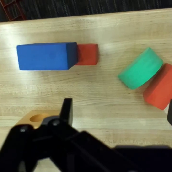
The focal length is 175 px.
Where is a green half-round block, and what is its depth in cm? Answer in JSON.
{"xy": [141, 68], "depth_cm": 29.9}
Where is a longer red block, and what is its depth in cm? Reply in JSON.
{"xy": [87, 54], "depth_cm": 31.1}
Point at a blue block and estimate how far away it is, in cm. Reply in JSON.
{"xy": [43, 57], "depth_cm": 24.5}
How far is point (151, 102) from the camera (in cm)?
31.5
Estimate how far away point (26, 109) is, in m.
0.40
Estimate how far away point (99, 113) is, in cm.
37.8
